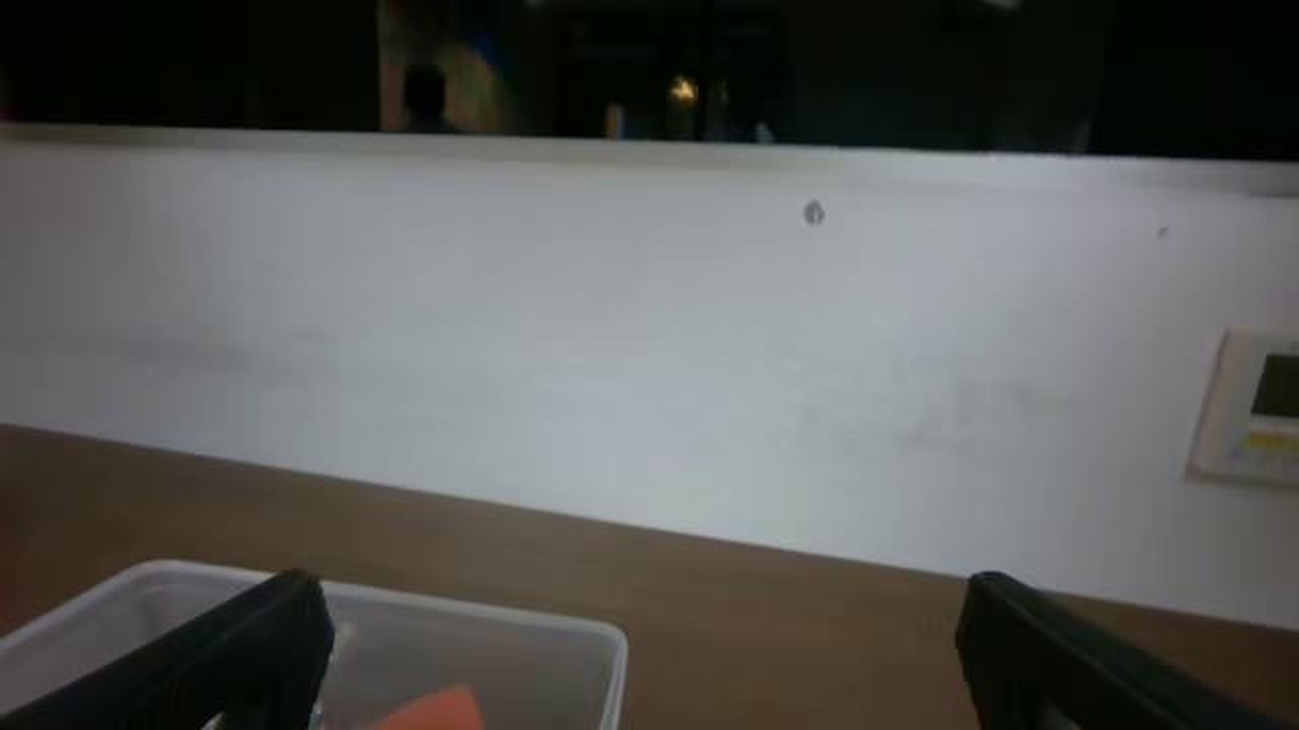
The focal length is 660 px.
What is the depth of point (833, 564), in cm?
62.7
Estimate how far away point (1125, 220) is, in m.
0.519
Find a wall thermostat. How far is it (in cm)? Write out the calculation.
Position in the image: (1247, 443)
Edge pixels: (1244, 479), (1256, 333)
Size in the image = √((1256 − 1244)² + (479 − 333)²) = 146 px
Physical size ≈ 11.9 cm
Depth = focal length × physical size ÷ size in the image = 660 × 11.9 ÷ 146 = 53.8 cm
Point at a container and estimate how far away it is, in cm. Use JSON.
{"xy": [538, 662], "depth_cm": 38.0}
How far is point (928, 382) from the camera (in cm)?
58.3
